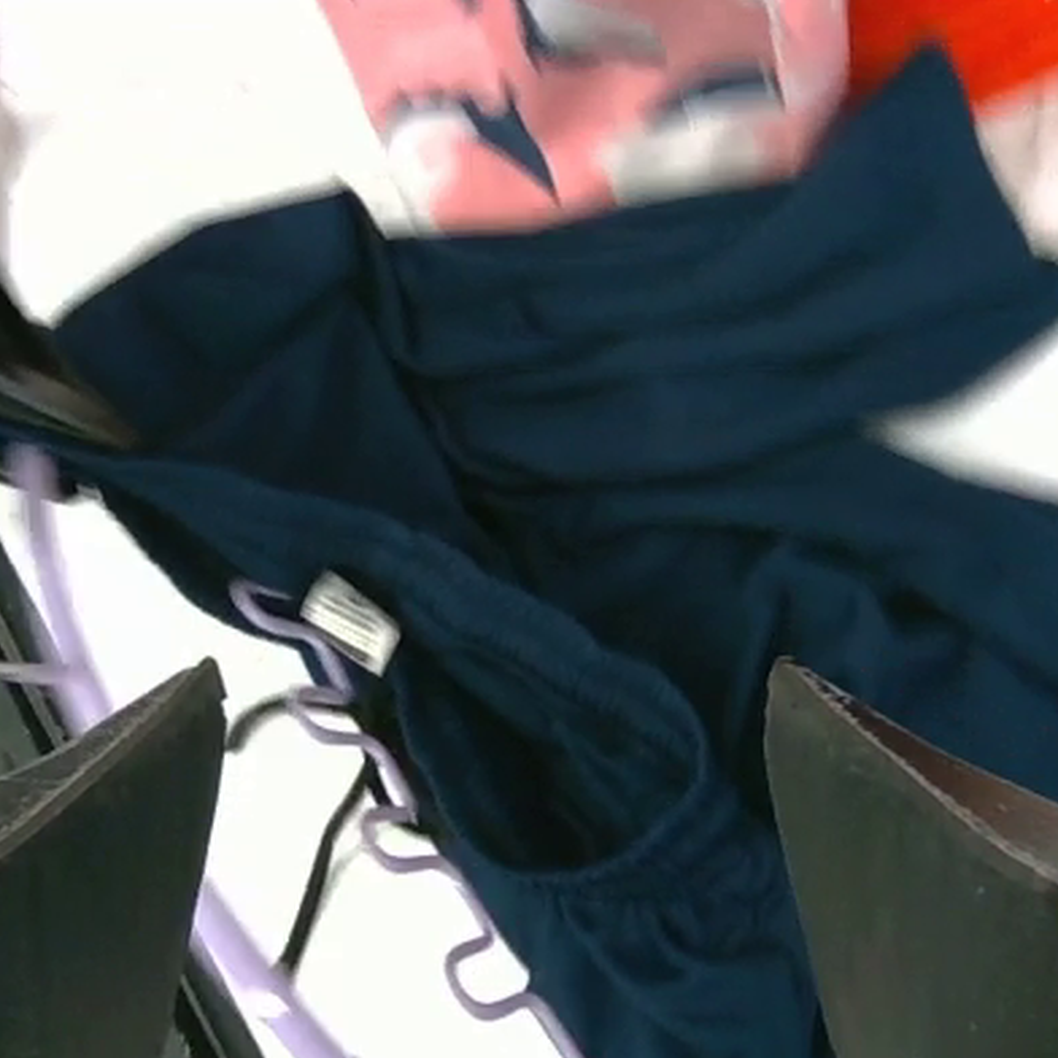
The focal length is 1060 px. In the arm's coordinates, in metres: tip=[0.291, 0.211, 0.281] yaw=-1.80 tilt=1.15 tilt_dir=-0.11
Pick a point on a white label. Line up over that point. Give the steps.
White label: at (338, 608)
Where the gripper would land: (668, 770)
Error right in the image ≈ -0.103 m
Error up in the image ≈ 0.053 m
Image right, in the arm's axes = (cos(yaw), sin(yaw)) = (cos(-1.80), sin(-1.80)) = (-0.227, -0.974)
Image up, in the arm's axes = (-sin(yaw), cos(yaw)) = (0.974, -0.227)
Move = error right · image right + error up · image up = -0.103 · (-0.227, -0.974) + 0.053 · (0.974, -0.227) = (0.075, 0.088) m
Goal = tip + move = (0.291, 0.211) + (0.075, 0.088) = (0.366, 0.299) m
Distance to move = √(0.075² + 0.088²) = 0.116 m
Lined up before the move (within 0.02 m)? 0.116 ≥ 0.02, so no
